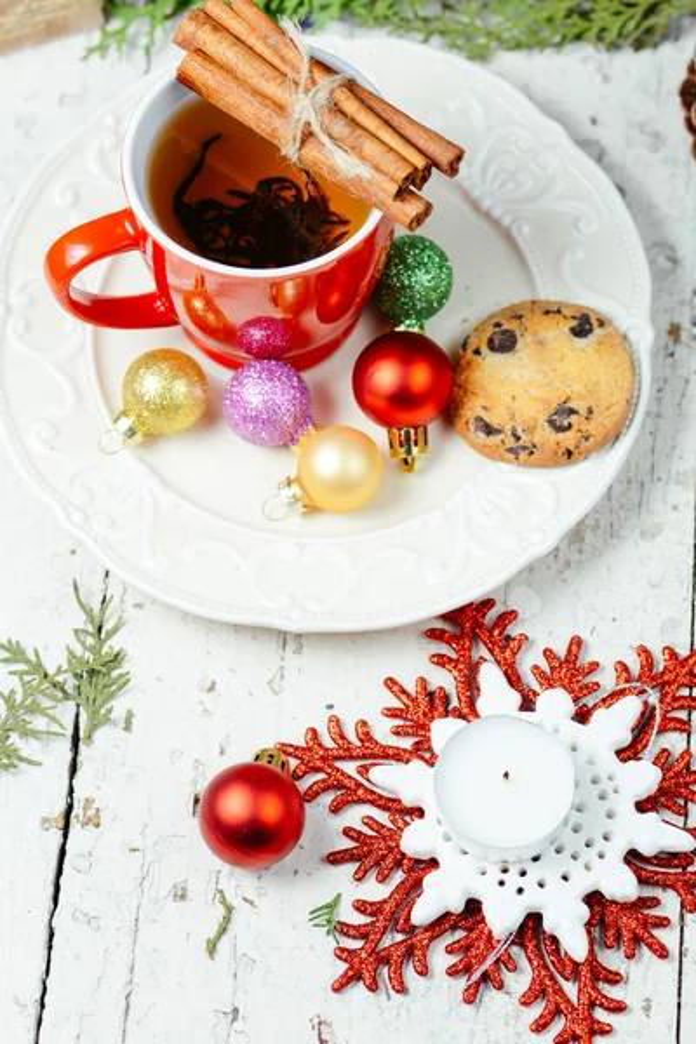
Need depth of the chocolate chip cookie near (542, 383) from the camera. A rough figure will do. 24 inches.
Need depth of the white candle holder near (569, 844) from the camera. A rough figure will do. 23 inches.
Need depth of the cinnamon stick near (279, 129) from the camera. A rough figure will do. 23 inches.
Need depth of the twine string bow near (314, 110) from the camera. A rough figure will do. 23 inches.
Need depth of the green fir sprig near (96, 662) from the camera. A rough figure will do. 24 inches.
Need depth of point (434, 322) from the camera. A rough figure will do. 25 inches.
